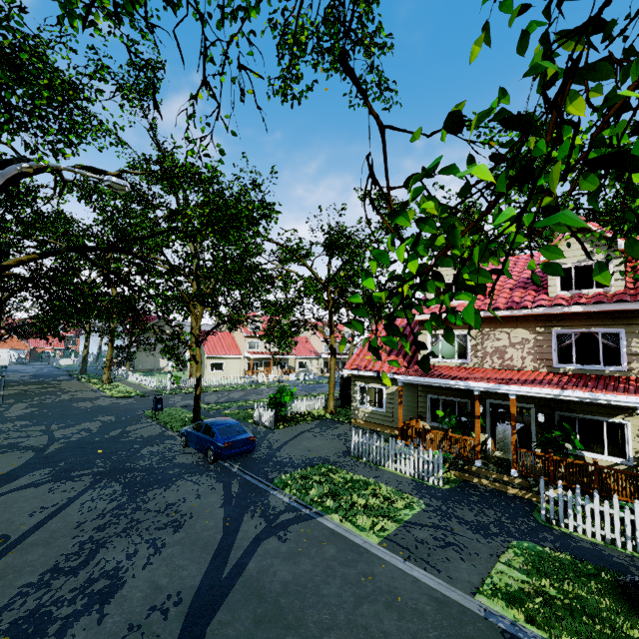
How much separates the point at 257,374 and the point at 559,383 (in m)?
37.6

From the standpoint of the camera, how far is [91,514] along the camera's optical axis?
8789 mm

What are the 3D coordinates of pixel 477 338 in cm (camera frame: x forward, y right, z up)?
(1394, 690, -85)

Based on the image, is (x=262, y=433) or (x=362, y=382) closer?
(x=262, y=433)

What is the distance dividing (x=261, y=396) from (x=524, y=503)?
24138 millimetres

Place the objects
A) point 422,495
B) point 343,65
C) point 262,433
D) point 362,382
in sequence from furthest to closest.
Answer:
point 362,382, point 262,433, point 422,495, point 343,65

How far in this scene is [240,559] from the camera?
280 inches

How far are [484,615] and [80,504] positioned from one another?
10.6 metres

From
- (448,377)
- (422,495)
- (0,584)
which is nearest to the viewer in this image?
(0,584)

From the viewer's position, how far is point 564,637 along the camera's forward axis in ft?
17.6

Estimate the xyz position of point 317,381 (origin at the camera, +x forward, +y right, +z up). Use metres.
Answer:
(45.38, -0.35, -8.86)

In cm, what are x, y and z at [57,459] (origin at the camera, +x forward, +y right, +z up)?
(1279, -1049, -562)

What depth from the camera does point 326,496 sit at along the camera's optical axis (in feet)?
33.6

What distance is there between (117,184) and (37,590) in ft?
28.3

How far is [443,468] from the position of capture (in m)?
11.8

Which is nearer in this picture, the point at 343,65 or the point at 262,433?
the point at 343,65

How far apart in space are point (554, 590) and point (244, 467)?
9.85 m

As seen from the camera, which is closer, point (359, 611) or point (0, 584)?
point (359, 611)

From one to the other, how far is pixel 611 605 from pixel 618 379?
22.7ft

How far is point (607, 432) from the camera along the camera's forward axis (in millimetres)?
15766

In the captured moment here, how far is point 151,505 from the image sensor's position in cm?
936

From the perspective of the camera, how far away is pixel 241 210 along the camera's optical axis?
926 cm

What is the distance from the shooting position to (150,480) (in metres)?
11.1
